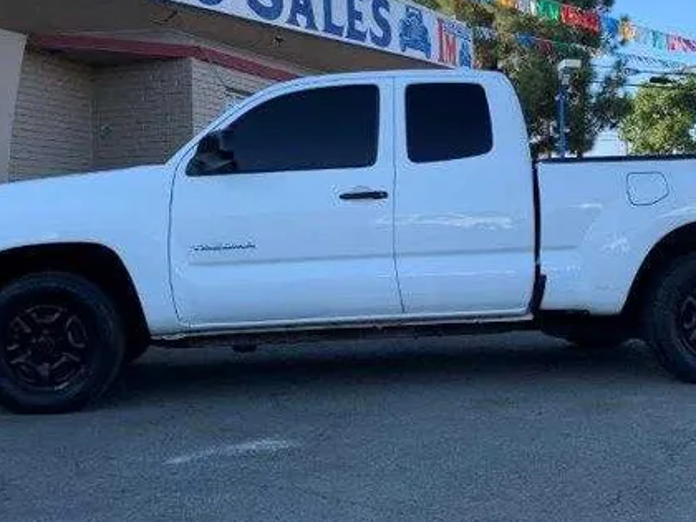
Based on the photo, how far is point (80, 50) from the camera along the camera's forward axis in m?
13.0

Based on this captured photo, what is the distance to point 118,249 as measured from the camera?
624 centimetres

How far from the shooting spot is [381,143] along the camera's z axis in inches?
255

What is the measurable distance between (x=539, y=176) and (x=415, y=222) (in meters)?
0.85

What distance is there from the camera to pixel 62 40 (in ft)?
42.0

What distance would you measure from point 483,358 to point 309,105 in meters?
2.62

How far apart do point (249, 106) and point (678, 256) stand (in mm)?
2928

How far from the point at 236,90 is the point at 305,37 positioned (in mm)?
1366

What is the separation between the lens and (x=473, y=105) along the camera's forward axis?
6591 mm

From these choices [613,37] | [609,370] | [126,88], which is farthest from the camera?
[613,37]

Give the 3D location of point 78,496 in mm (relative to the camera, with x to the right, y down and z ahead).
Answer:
(-1182, 1030, 4619)

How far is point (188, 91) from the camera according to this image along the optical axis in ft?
45.0

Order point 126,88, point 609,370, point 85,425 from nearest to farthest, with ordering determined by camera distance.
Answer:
point 85,425
point 609,370
point 126,88

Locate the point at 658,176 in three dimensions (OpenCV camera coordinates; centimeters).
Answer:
(196, -53, 651)

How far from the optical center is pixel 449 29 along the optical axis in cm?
1747

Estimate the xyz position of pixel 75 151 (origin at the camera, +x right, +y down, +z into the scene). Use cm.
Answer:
(-375, -151, 1420)

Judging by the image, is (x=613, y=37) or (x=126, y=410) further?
(x=613, y=37)

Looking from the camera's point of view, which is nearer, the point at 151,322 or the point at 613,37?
the point at 151,322

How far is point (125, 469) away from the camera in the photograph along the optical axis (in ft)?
16.5

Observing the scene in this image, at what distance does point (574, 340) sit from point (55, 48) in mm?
8141

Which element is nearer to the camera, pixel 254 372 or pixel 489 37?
pixel 254 372

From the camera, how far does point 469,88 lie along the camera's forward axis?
21.8 feet

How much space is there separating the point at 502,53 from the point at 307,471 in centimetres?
2296
